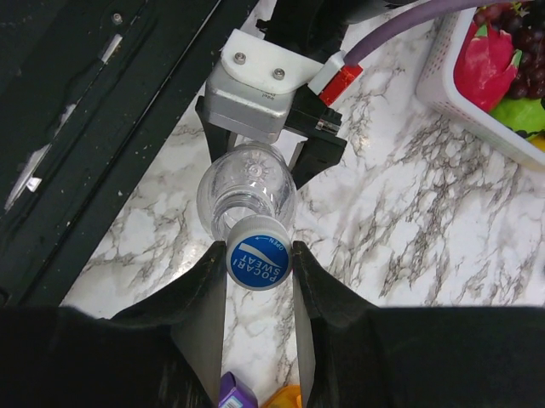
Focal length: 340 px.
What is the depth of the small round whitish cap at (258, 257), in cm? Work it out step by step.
Real size: about 3.1 cm
Edge pixels: (258, 215), (258, 290)
Size in the image = 290 - 215 = 75 px
Depth = focal length * real size / size in the image = 340 * 3.1 / 75 = 14.1 cm
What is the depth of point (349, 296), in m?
0.086
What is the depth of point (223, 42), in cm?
41.2
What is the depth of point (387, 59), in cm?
47.7
